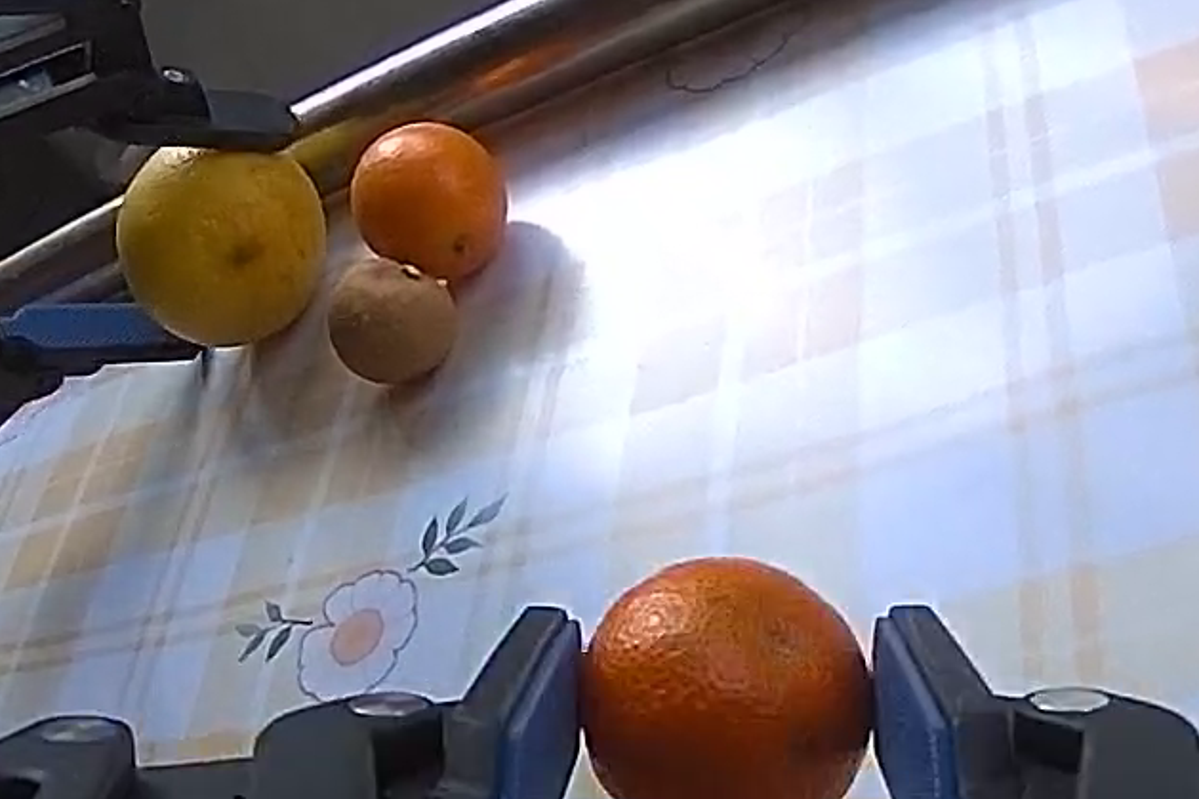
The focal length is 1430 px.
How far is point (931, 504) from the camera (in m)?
0.216
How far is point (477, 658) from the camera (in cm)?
24.7
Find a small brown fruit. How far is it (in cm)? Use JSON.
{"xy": [393, 327], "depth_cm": 29.8}
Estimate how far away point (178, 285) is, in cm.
33.8
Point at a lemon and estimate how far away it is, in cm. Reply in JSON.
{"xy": [223, 231], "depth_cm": 33.2}
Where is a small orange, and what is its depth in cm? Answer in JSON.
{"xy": [424, 197], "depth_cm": 31.1}
